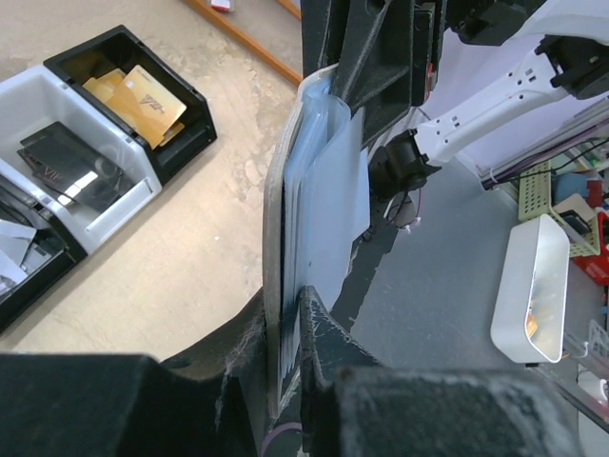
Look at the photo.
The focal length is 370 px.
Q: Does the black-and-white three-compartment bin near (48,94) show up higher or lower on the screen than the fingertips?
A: higher
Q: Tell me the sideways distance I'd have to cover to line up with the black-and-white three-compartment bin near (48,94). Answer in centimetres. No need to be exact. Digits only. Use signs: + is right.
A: -29
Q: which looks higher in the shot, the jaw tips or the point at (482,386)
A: the jaw tips
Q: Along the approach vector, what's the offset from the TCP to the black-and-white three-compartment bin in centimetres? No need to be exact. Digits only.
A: 32
